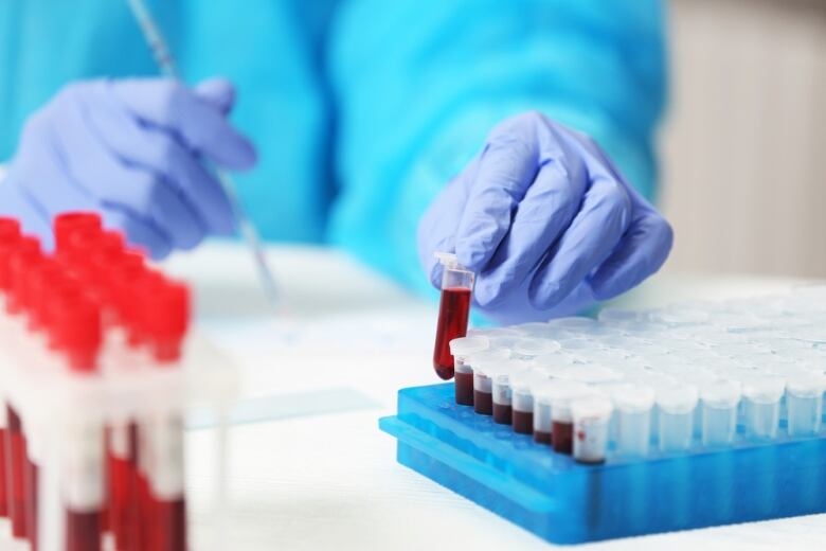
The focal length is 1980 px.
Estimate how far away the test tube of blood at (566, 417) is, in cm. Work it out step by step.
Edge pixels: (580, 383), (555, 451)
Actual size ≈ 2.1 cm
Size in pixels = √((580 - 555)² + (451 - 383)²) = 72 px
Distance from the camera = focal length · actual size / size in pixels = 1980 · 2.1 / 72 = 57.8 cm
